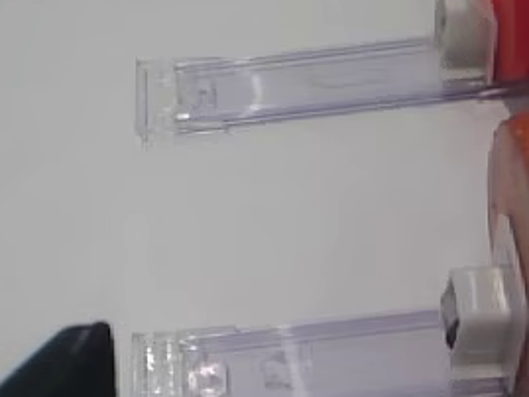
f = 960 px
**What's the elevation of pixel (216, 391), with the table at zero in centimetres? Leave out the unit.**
0.0

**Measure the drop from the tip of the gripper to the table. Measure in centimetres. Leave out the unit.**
20.0

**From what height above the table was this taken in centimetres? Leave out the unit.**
31.5

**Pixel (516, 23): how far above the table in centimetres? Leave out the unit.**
5.2

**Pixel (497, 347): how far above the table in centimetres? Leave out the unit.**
2.7

